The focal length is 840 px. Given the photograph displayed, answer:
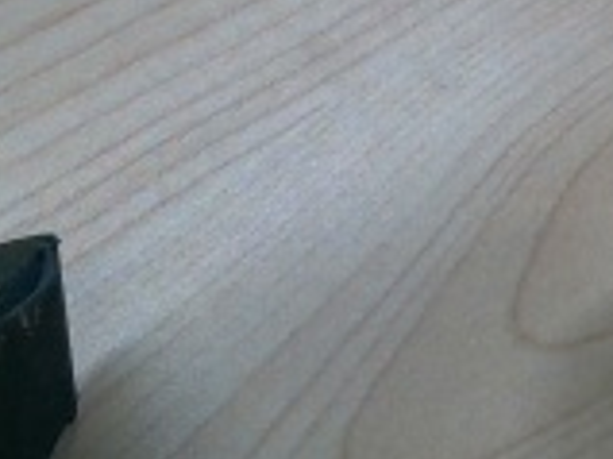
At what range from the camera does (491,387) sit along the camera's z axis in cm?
10.4

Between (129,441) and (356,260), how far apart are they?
0.04 metres

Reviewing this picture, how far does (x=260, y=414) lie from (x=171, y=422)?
0.036 feet

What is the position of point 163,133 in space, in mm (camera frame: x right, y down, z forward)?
(-20, -13, 121)

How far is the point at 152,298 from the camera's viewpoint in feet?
0.35

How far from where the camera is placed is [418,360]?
105 mm

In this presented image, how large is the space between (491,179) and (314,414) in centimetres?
4.1

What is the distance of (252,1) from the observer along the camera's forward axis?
13.3 cm

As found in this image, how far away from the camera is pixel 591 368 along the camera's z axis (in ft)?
0.35

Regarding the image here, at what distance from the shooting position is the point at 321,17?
131mm

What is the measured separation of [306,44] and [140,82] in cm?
2.5

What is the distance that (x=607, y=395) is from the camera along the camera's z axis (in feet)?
0.34

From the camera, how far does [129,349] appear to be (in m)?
0.10

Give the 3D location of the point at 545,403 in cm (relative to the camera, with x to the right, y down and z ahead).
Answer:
(3.0, 2.2, 10.3)

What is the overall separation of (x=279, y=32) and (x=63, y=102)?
0.110 feet

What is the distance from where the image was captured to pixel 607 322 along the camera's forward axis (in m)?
0.11

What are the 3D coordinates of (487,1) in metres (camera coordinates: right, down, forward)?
(0.028, -0.035, 0.132)
